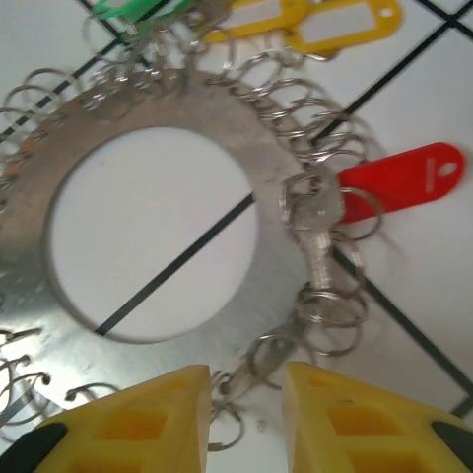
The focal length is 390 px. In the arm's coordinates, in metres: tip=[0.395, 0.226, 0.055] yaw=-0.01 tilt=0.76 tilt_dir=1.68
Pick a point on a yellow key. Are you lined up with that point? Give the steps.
Yellow key: pixel (335, 25)
Going straight down, the gripper lands at: (259, 376)
Error right in the image ≈ 0.036 m
Error up in the image ≈ 0.138 m
Image right, in the arm's axes = (cos(yaw), sin(yaw)) = (cos(-0.01), sin(-0.01)) = (1.000, -0.010)
Image up, in the arm's axes = (-sin(yaw), cos(yaw)) = (0.010, 1.000)
Move = error right × image right + error up × image up = 0.036 × (1.000, -0.010) + 0.138 × (0.010, 1.000) = (0.037, 0.138) m
Goal = tip + move = (0.395, 0.226) + (0.037, 0.138) = (0.432, 0.364) m
Length of the move = √(0.037² + 0.138²) = 0.143 m
Lined up (within 0.02 m)? 0.143 ≥ 0.02, so no
